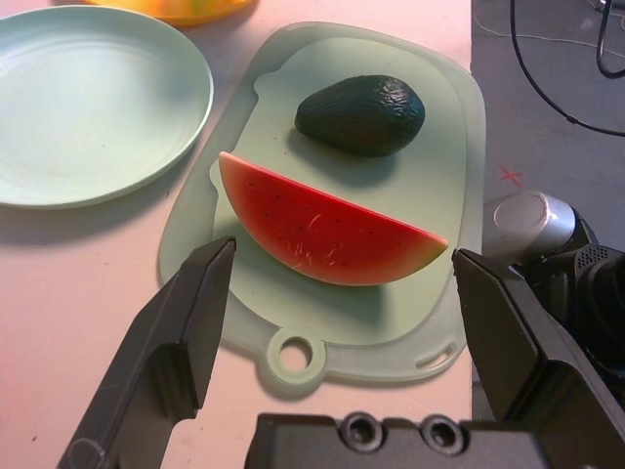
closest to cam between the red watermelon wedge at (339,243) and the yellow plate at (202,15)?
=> the red watermelon wedge
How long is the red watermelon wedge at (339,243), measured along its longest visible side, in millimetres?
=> about 101mm
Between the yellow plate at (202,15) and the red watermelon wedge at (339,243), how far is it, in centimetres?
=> about 28.0cm
